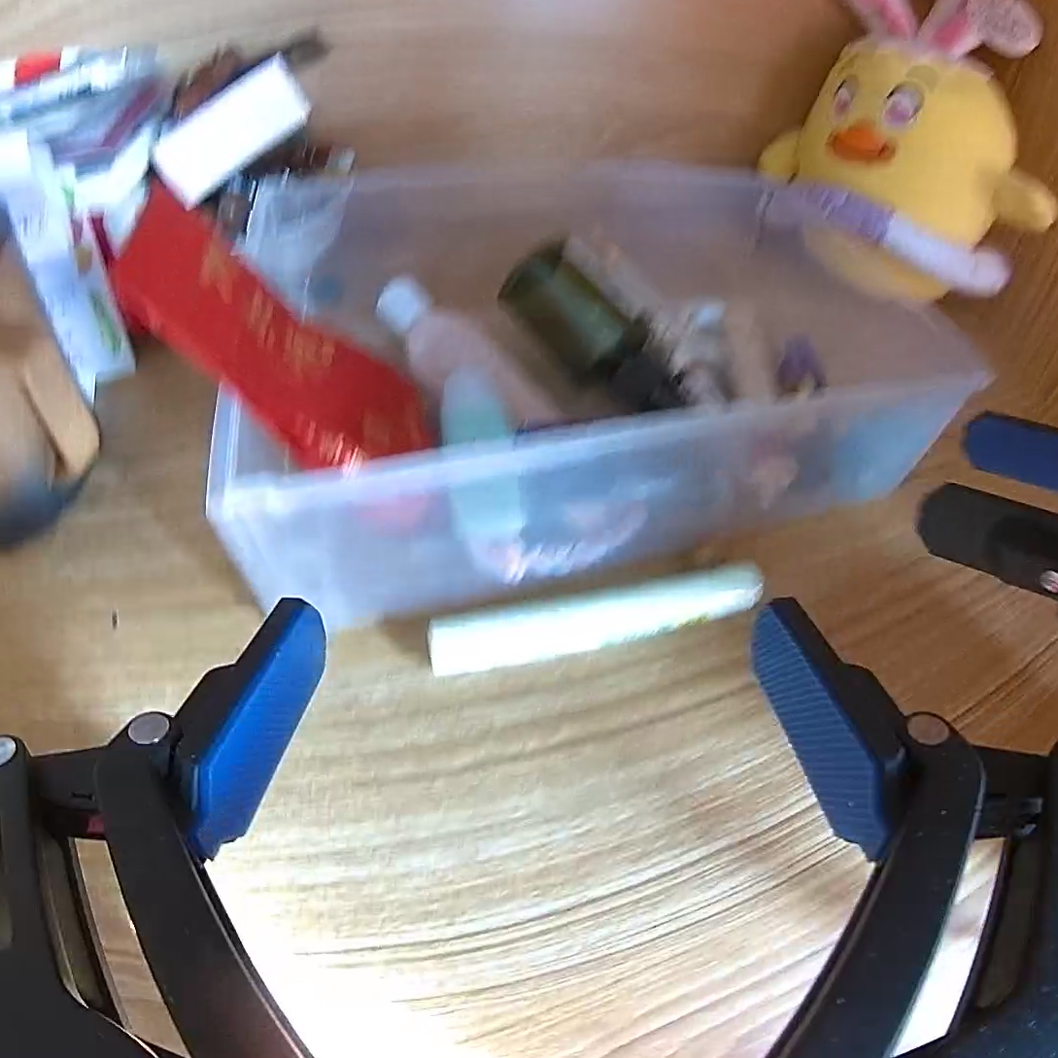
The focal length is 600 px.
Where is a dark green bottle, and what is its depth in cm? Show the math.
Location: (547, 291)
Opposite edges: (567, 371), (622, 313)
Apparent span = sqrt((622 - 567)**2 + (371 - 313)**2) = 80 px
Actual span ~ 3.1 cm
Distance = focal length * actual span / apparent span = 600 * 3.1 / 80 = 23.2 cm
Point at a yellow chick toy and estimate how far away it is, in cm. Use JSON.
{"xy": [904, 169], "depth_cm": 25.9}
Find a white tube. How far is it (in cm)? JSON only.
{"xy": [520, 633], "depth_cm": 16.7}
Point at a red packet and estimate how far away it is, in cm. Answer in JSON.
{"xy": [331, 401], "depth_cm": 16.0}
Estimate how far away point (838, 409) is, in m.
0.158
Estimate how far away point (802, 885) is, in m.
0.126
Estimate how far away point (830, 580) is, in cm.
20.2
